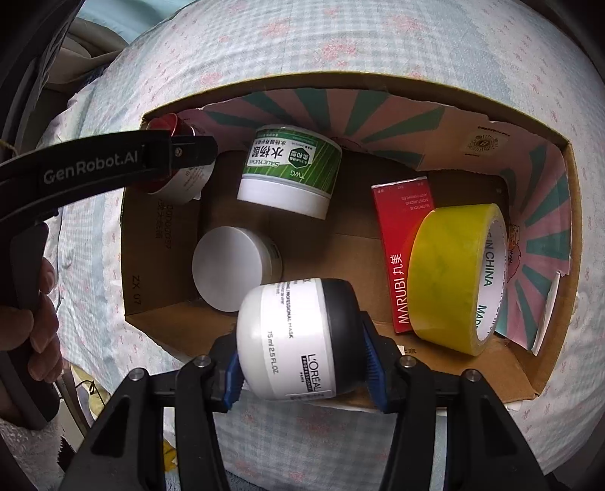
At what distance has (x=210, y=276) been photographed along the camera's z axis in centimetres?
17.8

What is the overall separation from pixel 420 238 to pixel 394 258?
28 millimetres

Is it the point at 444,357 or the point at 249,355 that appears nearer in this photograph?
the point at 249,355

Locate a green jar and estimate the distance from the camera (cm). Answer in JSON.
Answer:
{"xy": [289, 174], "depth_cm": 13.5}

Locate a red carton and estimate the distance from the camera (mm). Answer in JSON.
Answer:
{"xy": [403, 253], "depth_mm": 142}

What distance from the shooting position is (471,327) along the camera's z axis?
9.3cm

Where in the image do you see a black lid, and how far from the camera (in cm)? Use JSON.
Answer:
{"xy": [344, 340], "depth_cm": 7.4}

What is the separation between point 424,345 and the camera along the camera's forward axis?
0.138 meters

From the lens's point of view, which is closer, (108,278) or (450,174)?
(450,174)

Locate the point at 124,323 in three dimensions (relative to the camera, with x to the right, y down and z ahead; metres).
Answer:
(-0.298, 0.109, 0.292)

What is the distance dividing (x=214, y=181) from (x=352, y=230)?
14.5cm

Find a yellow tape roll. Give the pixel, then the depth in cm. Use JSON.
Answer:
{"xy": [459, 276], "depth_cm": 9.5}

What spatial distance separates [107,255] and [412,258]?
0.439 metres

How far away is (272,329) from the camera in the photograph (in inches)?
2.99

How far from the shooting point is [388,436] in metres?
0.181

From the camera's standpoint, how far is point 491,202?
147 mm

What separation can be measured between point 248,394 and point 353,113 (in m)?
0.280

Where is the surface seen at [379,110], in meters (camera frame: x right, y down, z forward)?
(0.044, -0.086, 0.109)

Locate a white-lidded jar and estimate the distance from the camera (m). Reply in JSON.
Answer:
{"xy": [229, 268], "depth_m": 0.173}

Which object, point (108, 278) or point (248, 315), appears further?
point (108, 278)

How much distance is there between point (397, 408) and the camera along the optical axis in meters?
0.059

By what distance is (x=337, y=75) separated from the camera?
0.295 feet
